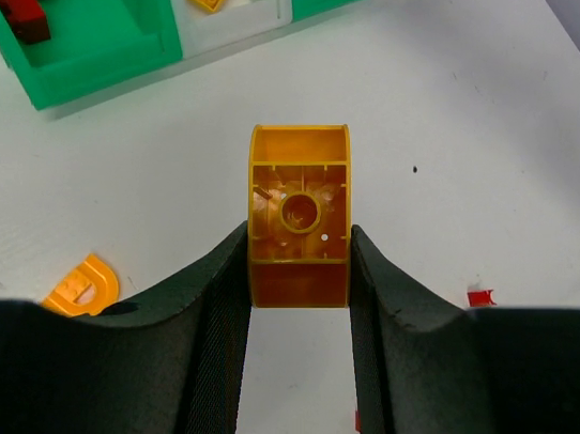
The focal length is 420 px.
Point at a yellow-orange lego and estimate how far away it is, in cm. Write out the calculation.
Pixel: (300, 165)
Edges: (299, 127), (299, 306)
Size in the image = 306 − 127 = 179 px
Physical size ≈ 5.8 cm
Distance from the camera = focal length × physical size ÷ size in the image = 420 × 5.8 ÷ 179 = 13.6 cm
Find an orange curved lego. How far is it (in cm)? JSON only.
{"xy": [92, 274], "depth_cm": 30.4}
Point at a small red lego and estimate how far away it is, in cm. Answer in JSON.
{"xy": [24, 13], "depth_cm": 31.2}
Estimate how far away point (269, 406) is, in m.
0.33
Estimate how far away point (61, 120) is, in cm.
33.2
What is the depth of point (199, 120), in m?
0.38
